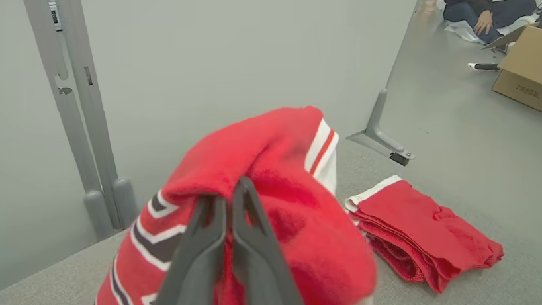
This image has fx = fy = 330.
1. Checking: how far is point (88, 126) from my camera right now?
About 0.577 m
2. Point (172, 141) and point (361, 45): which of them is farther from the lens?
Point (361, 45)
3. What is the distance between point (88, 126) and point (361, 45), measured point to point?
About 0.868 m
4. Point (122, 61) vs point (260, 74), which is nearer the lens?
Point (122, 61)
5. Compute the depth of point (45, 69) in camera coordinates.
About 0.476 m
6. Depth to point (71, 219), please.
About 0.638 m
